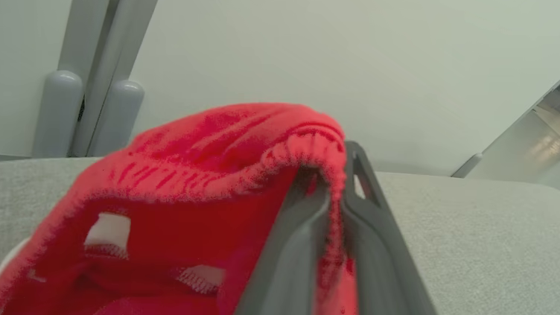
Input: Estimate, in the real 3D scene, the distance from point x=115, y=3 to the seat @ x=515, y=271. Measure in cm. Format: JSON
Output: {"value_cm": 51}
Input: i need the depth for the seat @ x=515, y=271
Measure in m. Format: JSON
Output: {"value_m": 0.35}
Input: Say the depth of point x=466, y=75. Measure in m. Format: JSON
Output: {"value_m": 0.69}
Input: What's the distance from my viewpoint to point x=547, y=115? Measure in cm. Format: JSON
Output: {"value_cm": 307}
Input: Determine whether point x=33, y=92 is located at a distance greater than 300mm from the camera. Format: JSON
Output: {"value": true}
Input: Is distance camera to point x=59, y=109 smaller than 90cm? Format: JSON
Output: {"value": true}
